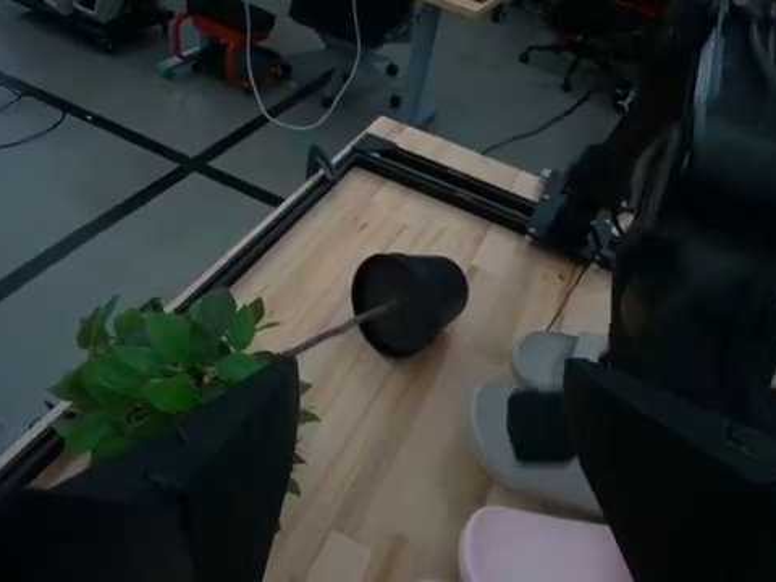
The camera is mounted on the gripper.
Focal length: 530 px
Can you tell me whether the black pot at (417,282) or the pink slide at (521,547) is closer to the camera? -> the pink slide
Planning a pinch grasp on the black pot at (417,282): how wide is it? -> 0.134 meters
